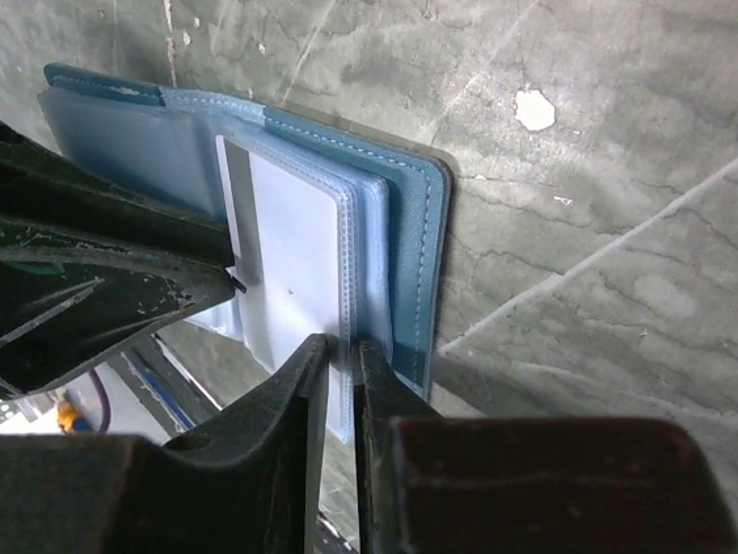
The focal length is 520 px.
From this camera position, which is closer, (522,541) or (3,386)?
(522,541)

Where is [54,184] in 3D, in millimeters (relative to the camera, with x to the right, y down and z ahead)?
(-97, -28, 155)

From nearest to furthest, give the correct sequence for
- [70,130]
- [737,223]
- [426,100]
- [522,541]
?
1. [522,541]
2. [737,223]
3. [426,100]
4. [70,130]

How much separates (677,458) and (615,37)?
6.8cm

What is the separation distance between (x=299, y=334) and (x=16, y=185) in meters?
0.10

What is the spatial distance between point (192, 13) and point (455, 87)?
0.09 metres

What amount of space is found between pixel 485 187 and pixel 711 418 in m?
0.06

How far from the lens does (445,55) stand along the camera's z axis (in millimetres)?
98

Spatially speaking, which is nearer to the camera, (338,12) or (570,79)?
(570,79)

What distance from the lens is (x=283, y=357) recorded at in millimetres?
175

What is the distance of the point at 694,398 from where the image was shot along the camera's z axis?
0.10 meters

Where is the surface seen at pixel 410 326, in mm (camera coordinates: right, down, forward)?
(11, 13, 135)

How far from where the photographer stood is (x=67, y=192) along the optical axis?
15.7 centimetres

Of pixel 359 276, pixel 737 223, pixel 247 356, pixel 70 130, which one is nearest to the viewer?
pixel 737 223

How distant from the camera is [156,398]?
0.35m

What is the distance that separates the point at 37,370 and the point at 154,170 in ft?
0.25

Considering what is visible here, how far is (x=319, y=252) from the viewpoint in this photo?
0.426 feet

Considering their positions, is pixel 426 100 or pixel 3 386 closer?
pixel 426 100

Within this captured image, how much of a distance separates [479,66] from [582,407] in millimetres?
75

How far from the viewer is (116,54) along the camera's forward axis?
0.19 meters

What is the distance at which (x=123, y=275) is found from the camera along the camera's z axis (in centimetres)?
15.7

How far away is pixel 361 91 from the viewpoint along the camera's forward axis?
0.12 metres

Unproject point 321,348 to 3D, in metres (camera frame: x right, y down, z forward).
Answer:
(-0.012, 0.018, 0.128)
